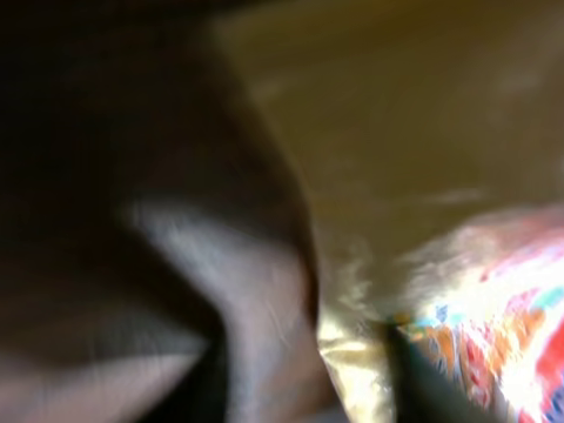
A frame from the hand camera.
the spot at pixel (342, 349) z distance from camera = 111 mm
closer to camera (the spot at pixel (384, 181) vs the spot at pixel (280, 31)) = the spot at pixel (280, 31)
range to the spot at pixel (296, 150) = 76 mm
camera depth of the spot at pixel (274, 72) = 67 mm
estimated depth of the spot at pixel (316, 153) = 77 mm
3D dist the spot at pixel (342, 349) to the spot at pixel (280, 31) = 87 mm
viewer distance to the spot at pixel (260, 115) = 70 mm
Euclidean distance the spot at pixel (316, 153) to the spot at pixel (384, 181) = 19 mm
